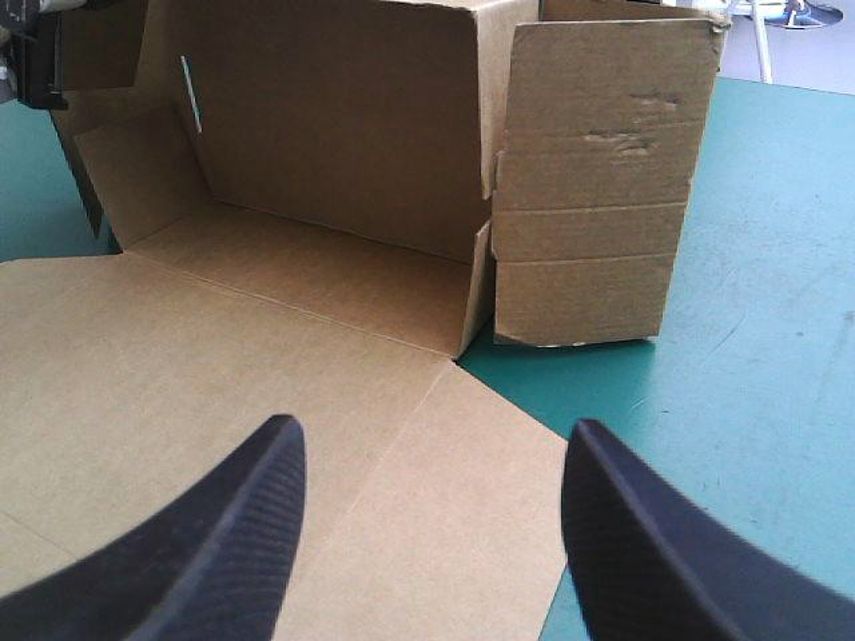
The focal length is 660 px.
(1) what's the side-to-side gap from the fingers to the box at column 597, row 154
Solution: About 8.4 cm right, I think.
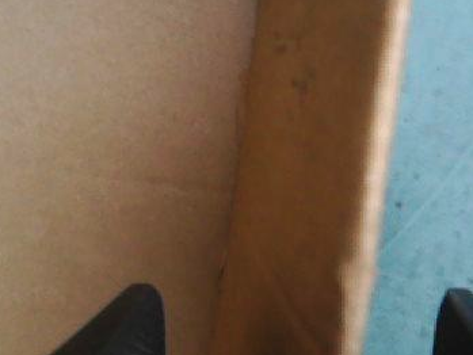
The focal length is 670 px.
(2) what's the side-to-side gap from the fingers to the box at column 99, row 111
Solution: About 5.3 cm left, I think.
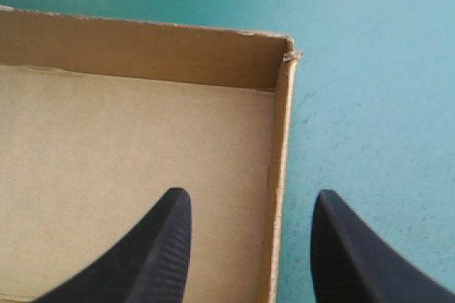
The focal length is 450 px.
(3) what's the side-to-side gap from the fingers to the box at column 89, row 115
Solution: About 13.1 cm left, I think.
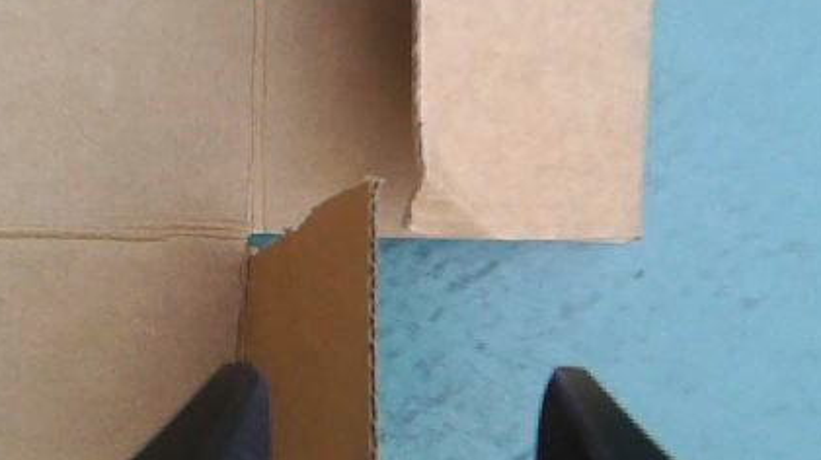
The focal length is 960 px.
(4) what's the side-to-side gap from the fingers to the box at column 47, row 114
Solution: About 8.4 cm left, I think.
